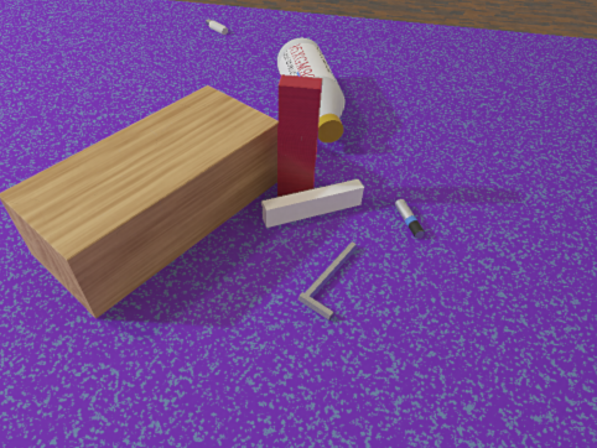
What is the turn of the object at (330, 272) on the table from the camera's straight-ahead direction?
Approximately 35°.
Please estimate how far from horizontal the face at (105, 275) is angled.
Approximately 90°.
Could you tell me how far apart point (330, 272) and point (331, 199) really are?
Approximately 8.1 cm.
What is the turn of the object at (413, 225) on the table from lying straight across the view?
Approximately 74°.
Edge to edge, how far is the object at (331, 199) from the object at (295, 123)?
Approximately 0.5 cm.
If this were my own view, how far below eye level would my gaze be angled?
Approximately 47°.
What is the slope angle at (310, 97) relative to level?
Approximately 90°.
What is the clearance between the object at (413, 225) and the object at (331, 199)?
Approximately 3.3 cm.
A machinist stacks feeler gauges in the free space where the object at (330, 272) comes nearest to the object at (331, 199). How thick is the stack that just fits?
Approximately 4.6 cm.
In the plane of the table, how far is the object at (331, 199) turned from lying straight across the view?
Approximately 21°.
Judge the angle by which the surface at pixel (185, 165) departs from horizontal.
Approximately 0°.
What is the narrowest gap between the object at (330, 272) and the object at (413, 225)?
Approximately 5.6 cm.
